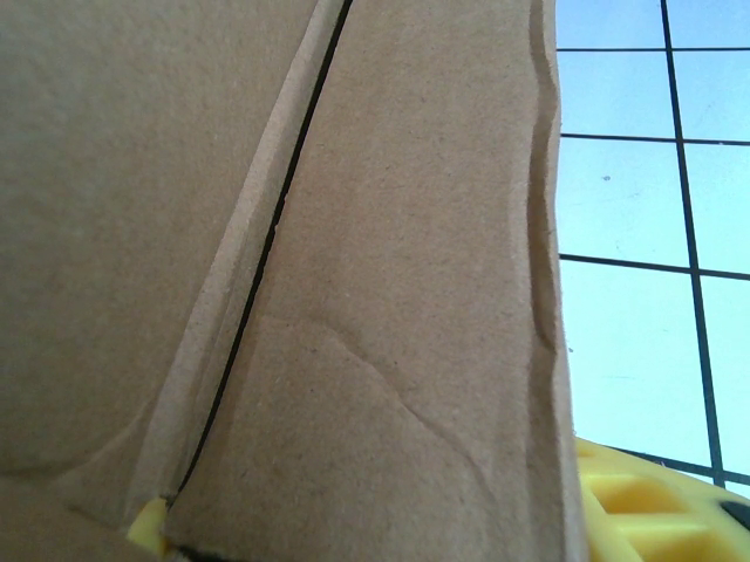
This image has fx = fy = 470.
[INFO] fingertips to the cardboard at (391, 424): 0.040 metres
